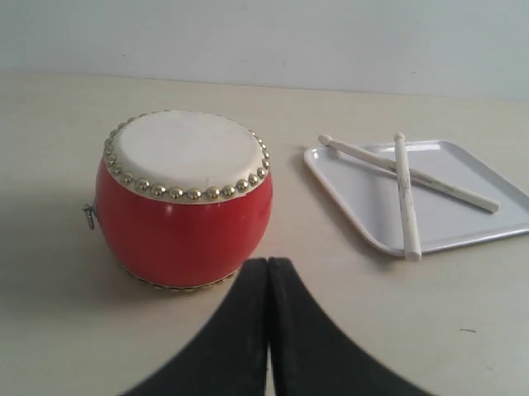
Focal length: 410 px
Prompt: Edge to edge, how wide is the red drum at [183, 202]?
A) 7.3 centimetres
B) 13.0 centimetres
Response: B

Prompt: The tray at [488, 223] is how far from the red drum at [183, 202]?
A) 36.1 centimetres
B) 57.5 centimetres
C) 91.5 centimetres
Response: A

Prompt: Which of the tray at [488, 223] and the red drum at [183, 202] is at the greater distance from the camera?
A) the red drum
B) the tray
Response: B

